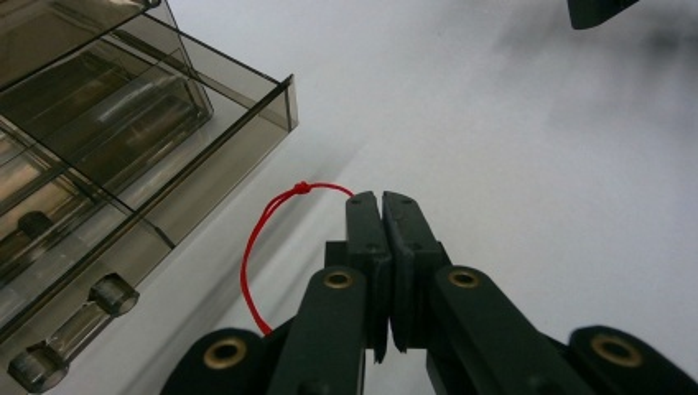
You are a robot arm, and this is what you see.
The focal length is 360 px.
> How far is the spot at [460, 51] from me, looking through this camera?
A. 467 millimeters B. 144 millimeters C. 80 millimeters D. 259 millimeters
D.
> How far is the box at [124, 124] from me, looking through this camera?
A. 356 millimeters B. 175 millimeters
B.
> How far is the spot at [458, 356] from me, looking through this camera?
A. 249 millimeters B. 64 millimeters C. 127 millimeters D. 491 millimeters
B.
> How far is the spot at [473, 37] from me, looking through this camera?
A. 270 millimeters B. 1240 millimeters C. 578 millimeters
A.
> How far is the spot at [125, 157] from me, looking through this camera?
A. 401 millimeters B. 183 millimeters
B.
> How far is the spot at [577, 139] from me, looking through this camera?
A. 209 millimeters B. 67 millimeters C. 371 millimeters D. 118 millimeters
A.
